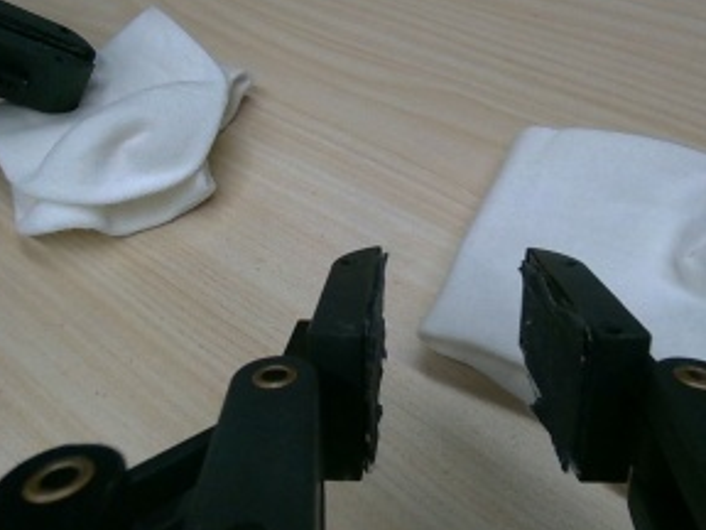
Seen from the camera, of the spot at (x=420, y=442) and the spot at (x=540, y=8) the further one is the spot at (x=540, y=8).
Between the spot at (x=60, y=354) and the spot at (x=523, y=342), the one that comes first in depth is the spot at (x=523, y=342).
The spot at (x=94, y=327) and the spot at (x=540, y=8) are 216 mm apart.
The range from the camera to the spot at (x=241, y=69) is 205 mm.
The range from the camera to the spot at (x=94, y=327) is 162 mm.
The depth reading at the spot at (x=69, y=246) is 180 mm.
